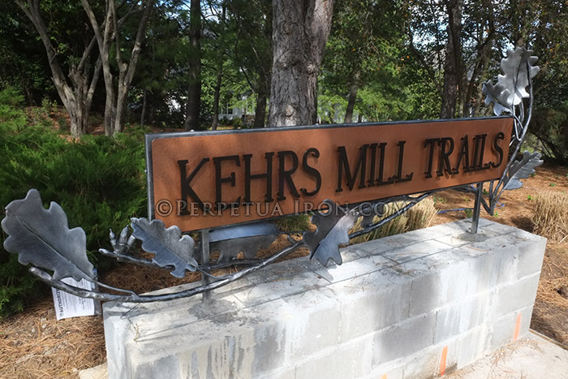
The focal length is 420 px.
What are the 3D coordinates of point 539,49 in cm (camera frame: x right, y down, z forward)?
(522, -287, 855)

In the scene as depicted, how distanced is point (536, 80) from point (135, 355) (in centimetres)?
1221

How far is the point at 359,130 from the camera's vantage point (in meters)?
1.94

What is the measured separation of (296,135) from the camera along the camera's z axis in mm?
1765

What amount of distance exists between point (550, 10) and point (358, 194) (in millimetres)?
7009

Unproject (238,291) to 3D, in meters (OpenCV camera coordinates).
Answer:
(-0.21, 0.47, 1.93)

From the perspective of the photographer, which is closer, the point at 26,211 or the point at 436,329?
the point at 26,211

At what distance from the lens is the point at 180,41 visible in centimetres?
1107

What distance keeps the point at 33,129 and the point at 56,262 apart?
473cm

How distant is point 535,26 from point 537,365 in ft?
20.9

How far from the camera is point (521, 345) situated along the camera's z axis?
2822 millimetres

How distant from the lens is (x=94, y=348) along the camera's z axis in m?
2.35

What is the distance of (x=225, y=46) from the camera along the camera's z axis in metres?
9.73

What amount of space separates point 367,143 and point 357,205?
312 millimetres

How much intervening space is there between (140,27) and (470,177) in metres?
7.35

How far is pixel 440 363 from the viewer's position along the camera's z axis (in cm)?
242

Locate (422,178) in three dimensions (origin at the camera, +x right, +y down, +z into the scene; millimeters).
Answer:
(752, -57, 2275)

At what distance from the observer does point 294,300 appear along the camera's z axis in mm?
1862

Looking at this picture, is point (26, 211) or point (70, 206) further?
point (70, 206)

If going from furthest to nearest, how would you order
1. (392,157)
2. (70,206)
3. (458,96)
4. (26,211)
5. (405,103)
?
(405,103)
(458,96)
(70,206)
(392,157)
(26,211)

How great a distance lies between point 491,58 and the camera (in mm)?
10008

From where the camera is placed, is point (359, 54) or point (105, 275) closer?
point (105, 275)

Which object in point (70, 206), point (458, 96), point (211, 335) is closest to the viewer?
point (211, 335)
